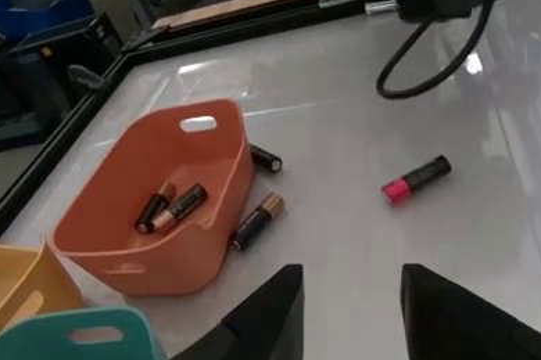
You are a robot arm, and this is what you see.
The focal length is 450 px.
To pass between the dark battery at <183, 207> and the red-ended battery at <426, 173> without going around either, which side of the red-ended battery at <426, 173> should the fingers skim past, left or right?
Left.
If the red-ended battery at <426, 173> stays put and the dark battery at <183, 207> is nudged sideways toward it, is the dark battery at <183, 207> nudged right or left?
Right.
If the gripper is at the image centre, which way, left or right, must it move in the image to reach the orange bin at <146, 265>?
Left.
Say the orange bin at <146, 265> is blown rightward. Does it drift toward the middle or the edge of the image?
The middle.
